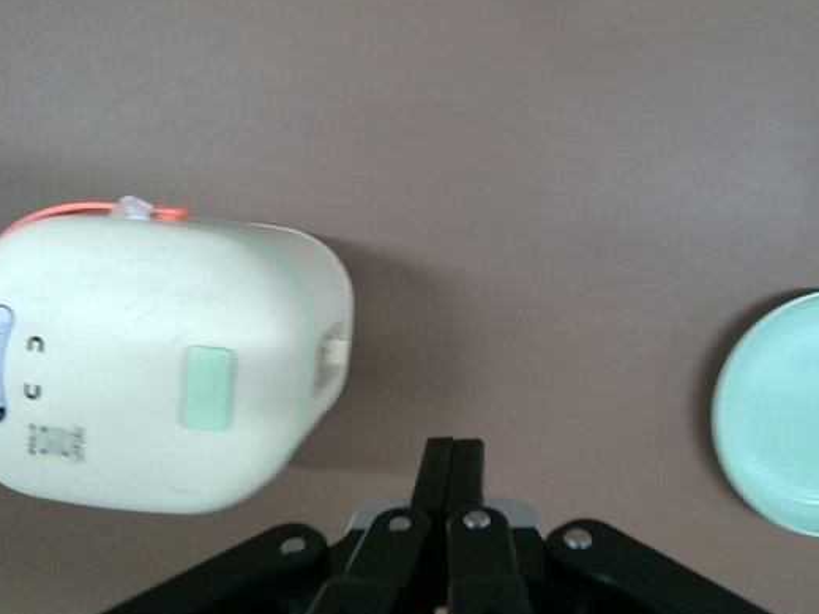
The actual length of the pale green button seen at column 209, row 379 is close to 4.4 cm.
Measured across, the pale green button seen at column 209, row 379 comes to 2.5 cm.
